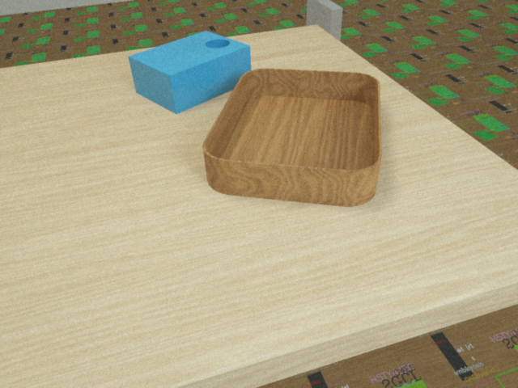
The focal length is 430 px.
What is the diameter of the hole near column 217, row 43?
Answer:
Approximately 2.9 cm.
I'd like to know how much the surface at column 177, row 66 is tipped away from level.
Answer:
Approximately 0 degrees.
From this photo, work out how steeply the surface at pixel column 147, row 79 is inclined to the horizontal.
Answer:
Approximately 90 degrees.
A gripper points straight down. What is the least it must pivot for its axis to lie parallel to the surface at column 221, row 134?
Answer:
Approximately 0 degrees.
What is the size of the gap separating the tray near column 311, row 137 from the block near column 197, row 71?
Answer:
Approximately 3.4 cm.
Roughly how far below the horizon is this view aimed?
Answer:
Approximately 38 degrees.
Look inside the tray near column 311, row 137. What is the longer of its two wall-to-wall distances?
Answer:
Approximately 17.7 cm.
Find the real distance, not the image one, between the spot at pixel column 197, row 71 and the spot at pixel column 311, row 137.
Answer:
Approximately 14.5 cm.
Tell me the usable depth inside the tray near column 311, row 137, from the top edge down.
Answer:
Approximately 3.1 cm.
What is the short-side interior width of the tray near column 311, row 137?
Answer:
Approximately 13.8 cm.
